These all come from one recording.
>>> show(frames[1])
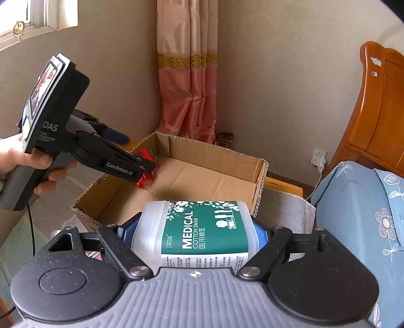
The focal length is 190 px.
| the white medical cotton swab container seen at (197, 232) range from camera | 10 centimeters |
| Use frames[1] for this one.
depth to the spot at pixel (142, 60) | 61 centimeters |
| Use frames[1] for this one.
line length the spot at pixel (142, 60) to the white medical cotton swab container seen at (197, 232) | 73 centimeters |
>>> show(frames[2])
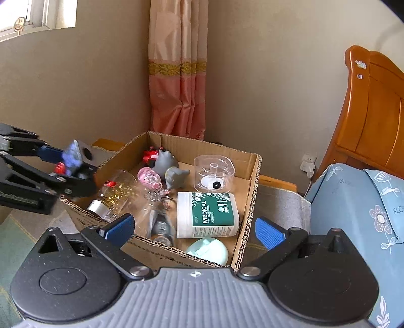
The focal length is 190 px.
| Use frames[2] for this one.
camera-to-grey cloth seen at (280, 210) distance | 34 centimeters |
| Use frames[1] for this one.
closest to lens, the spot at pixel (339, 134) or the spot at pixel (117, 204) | the spot at pixel (117, 204) |
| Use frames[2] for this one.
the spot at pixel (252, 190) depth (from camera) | 27 centimeters |
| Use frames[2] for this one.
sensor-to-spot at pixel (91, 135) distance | 54 centimeters |
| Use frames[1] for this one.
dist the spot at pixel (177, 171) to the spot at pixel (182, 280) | 36 centimeters |
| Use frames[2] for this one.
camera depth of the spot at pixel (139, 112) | 77 centimeters |
